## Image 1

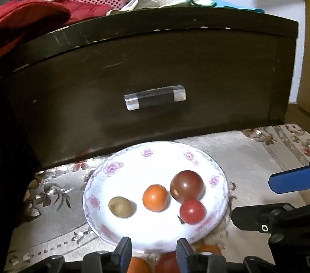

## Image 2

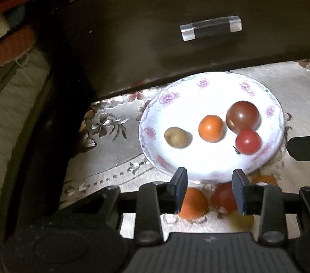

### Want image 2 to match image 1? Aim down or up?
up

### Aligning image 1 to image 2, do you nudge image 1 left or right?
right

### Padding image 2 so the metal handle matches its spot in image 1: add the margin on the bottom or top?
top

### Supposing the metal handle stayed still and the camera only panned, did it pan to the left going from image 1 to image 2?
yes

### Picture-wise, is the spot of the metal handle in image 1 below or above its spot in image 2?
below

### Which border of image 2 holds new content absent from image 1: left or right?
left

